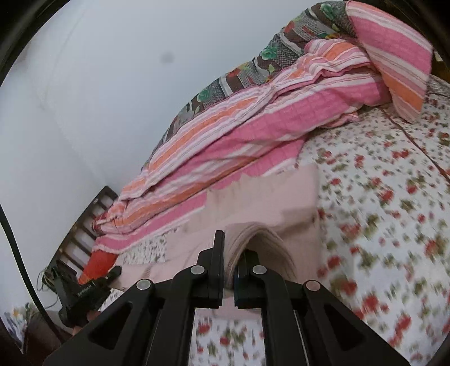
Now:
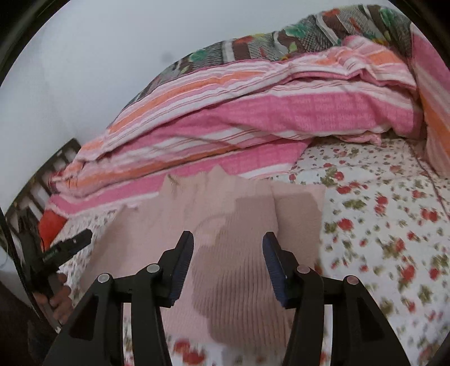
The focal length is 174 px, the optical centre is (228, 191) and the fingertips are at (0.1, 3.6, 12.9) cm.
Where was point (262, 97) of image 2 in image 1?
[260, 116]
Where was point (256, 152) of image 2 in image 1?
[268, 157]
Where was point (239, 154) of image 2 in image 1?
[257, 162]
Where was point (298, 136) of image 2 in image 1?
[293, 136]
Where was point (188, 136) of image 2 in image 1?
[217, 158]
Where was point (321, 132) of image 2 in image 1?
[308, 128]
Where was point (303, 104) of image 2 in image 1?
[289, 112]
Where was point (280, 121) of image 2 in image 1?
[277, 130]
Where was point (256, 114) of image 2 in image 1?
[259, 130]
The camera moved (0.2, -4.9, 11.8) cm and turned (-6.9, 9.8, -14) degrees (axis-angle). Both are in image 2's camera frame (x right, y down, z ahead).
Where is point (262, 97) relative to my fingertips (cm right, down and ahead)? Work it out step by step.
Match in image 1: (260, 116)
Lens distortion: too large to triangulate
Estimated depth ≈ 26.8 cm
Right of the camera ≈ 6.0 cm
Down from the camera ≈ -16.6 cm
From the fingertips = (right, down, depth) - fingertips = (6.0, -16.6, 26.8) - (0.1, 3.6, 12.9) = (5.9, -20.2, 13.9) cm
Between the fingers? no
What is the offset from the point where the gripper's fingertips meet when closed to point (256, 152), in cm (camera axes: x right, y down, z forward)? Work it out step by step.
Match in image 1: (268, 157)
Lens distortion: small
Corrected for the turn = (268, 157) rotated by (6.9, -9.8, 14) degrees = (248, 143)
Shift in y = 143 - 152 = -9 px, too small to triangulate
Estimated depth ≈ 32.9 cm
Right of the camera ≈ 5.5 cm
Down from the camera ≈ -7.6 cm
From the fingertips = (right, down, depth) - fingertips = (5.5, -7.6, 32.9) - (0.1, 3.6, 12.9) = (5.4, -11.2, 20.0) cm
Between the fingers? no
